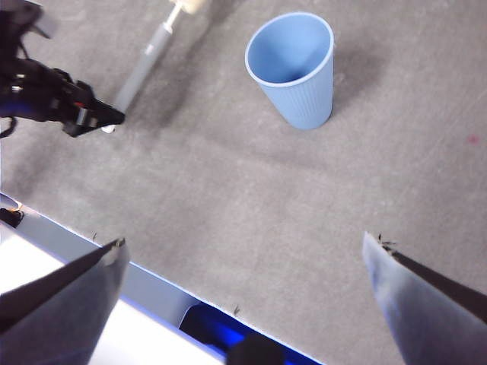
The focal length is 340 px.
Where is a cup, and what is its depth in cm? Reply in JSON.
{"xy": [290, 52], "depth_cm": 36.5}
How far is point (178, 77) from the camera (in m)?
0.487
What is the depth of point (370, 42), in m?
0.407
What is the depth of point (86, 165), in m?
0.486
